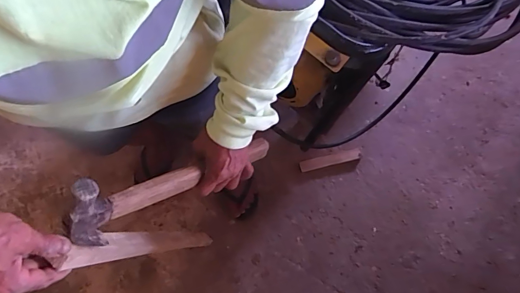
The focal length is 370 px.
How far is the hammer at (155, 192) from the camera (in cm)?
53.9
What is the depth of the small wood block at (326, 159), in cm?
120.2
